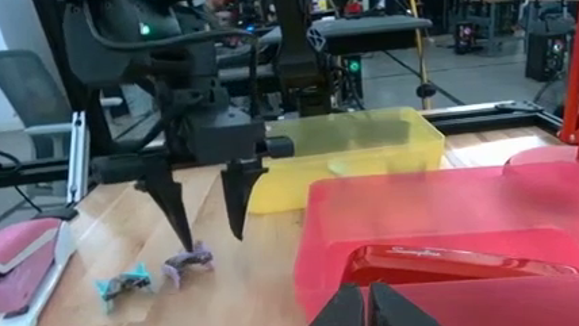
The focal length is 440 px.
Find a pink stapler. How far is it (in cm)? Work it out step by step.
Pixel: (25, 254)
Edge pixels: (1, 230), (43, 305)
Apparent size = sqrt((43 - 1)**2 + (305 - 230)**2) = 86 px
Actual size ~ 7.6 cm
Distance from the camera = focal length * actual size / apparent size = 440 * 7.6 / 86 = 38.9 cm
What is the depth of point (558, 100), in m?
2.50
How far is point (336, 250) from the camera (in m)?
0.45
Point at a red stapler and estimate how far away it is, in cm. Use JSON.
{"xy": [391, 264], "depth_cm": 31.0}
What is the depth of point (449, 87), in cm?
469.4
